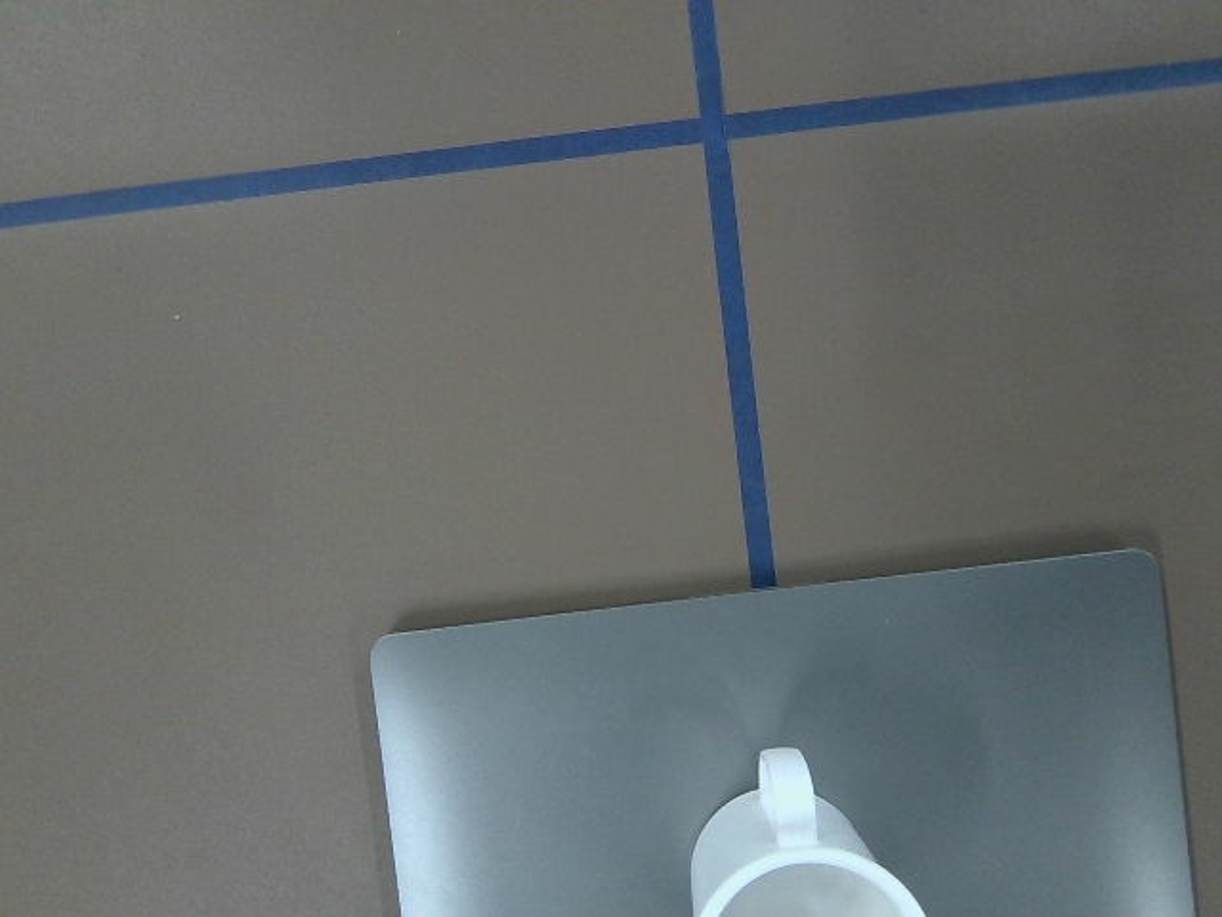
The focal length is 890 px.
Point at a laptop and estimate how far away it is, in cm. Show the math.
Location: (632, 744)
Edges: (387, 807), (1176, 731)
Size in the image = sqrt((1176 - 387)**2 + (807 - 731)**2) = 793 px
Real size ~ 30.1 cm
Distance = focal length * real size / size in the image = 890 * 30.1 / 793 = 33.8 cm
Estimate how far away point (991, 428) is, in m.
0.342
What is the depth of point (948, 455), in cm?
34.3
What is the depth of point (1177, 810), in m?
0.333
